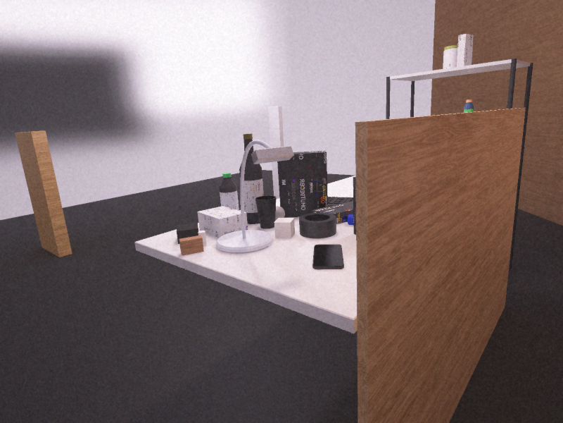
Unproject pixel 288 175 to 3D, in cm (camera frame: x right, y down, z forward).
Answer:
(2.3, -12.4, 124.2)

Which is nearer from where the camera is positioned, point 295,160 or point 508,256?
point 295,160

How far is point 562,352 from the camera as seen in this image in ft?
4.59

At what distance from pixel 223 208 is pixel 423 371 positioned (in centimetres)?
74.8

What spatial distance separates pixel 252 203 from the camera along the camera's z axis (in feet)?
3.95

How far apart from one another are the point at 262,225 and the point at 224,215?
12.9 cm

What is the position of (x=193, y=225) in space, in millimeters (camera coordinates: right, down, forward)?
(-274, 43, 1105)

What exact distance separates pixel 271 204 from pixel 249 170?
0.14 metres

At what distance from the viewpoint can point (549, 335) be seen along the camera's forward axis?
1502mm

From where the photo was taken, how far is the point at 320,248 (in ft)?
3.05

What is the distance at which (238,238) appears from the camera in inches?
40.14

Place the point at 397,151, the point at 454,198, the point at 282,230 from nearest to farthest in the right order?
the point at 397,151 → the point at 454,198 → the point at 282,230

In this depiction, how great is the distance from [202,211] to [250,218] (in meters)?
0.16

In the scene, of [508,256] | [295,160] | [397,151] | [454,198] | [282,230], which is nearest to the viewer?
[397,151]

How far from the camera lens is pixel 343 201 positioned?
4.546 ft

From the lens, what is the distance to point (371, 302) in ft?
1.91

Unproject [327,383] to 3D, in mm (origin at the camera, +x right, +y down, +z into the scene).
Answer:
(169, 632, 1310)

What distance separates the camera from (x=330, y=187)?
1788 millimetres

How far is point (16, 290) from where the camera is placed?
7.447ft

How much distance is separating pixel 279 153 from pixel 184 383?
3.405 ft

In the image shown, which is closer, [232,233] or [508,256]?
[232,233]

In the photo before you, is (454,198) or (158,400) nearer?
(454,198)

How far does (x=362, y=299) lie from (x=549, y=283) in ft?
6.29
